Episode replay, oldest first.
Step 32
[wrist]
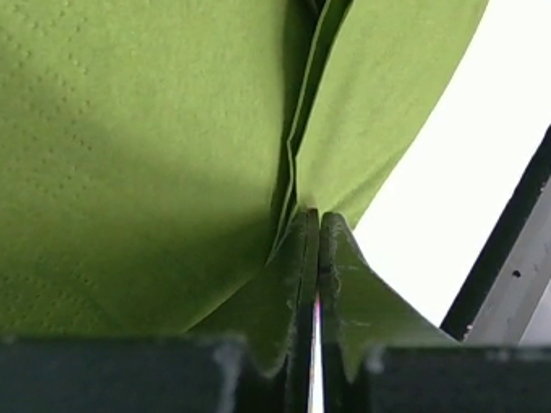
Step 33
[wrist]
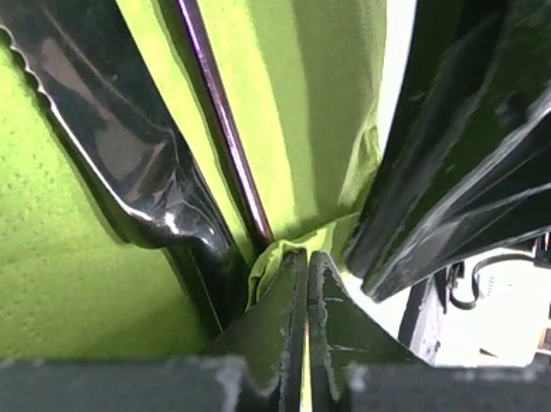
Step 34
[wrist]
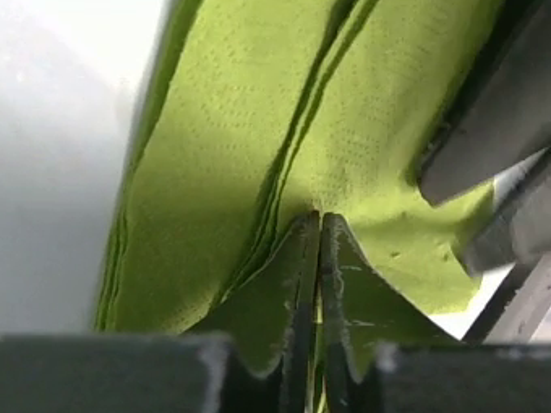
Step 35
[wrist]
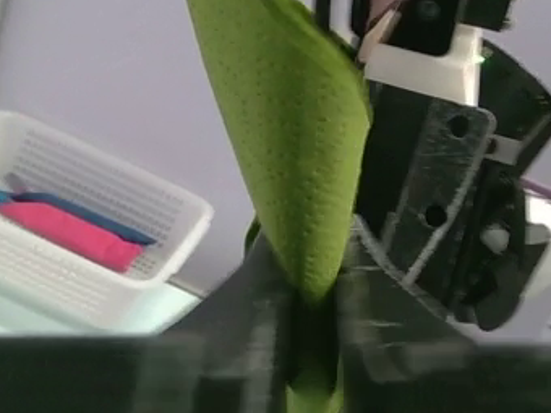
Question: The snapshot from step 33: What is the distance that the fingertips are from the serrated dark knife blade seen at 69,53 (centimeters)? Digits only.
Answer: 8.9

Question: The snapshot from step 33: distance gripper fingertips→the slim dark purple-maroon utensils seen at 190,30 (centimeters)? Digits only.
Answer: 7.2

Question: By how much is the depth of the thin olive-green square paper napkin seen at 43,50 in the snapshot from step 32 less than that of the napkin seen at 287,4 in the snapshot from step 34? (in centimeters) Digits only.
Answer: 3.2

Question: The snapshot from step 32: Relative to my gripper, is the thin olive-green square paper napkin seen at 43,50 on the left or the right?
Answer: left

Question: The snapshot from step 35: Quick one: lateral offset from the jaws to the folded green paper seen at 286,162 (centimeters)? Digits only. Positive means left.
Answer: +0.4

